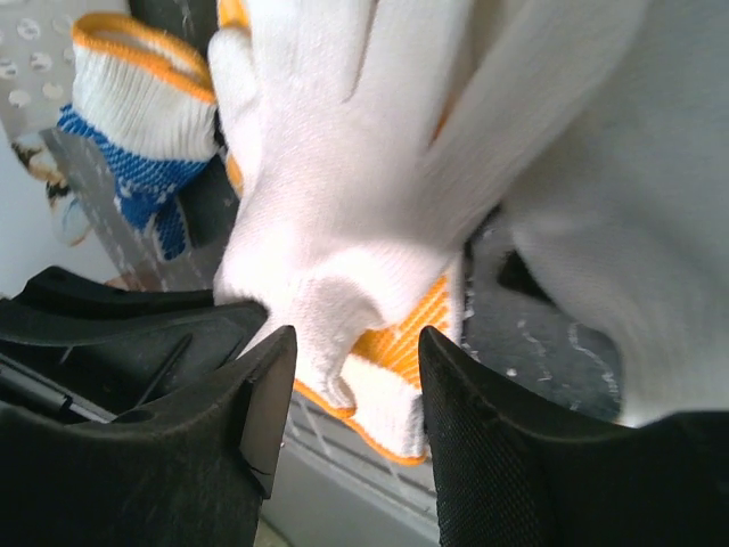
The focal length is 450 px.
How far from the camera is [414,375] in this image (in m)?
0.200

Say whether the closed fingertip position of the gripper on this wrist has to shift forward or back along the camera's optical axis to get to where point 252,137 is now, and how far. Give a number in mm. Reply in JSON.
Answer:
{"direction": "forward", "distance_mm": 36}

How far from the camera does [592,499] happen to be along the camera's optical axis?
4.6cm

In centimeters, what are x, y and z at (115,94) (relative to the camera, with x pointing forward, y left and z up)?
(21.4, 12.1, 8.9)

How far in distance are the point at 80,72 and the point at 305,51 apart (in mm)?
134

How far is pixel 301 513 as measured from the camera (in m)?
0.567

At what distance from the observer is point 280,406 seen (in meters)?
0.125

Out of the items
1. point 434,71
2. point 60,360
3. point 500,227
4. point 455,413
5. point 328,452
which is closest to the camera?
point 455,413

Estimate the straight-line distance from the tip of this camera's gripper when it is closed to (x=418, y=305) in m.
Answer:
0.036

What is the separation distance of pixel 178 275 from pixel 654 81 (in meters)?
0.432

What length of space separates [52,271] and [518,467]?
25.2 centimetres

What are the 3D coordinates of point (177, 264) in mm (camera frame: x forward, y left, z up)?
(427, 181, 13)

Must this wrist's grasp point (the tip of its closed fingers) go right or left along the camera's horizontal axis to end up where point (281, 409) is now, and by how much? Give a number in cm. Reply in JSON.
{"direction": "left", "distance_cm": 2.1}

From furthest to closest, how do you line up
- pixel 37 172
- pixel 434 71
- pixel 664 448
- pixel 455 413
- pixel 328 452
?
pixel 37 172 → pixel 328 452 → pixel 434 71 → pixel 455 413 → pixel 664 448

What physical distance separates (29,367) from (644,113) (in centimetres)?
23.8

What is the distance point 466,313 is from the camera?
0.168 metres

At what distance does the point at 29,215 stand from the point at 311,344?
0.702 m

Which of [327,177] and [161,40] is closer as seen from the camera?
[327,177]

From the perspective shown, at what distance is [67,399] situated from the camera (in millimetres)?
198

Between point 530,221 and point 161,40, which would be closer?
point 530,221

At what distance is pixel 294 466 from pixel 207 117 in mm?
373

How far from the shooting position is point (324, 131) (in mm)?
146

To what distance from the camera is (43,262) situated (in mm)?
685

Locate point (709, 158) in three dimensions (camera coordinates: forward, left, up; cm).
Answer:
(8.6, -6.7, 2.3)

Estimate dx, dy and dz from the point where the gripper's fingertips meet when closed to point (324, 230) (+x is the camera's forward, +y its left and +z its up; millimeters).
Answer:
(14, 13, 37)

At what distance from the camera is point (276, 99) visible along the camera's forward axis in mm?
159

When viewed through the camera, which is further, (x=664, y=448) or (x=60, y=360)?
(x=60, y=360)
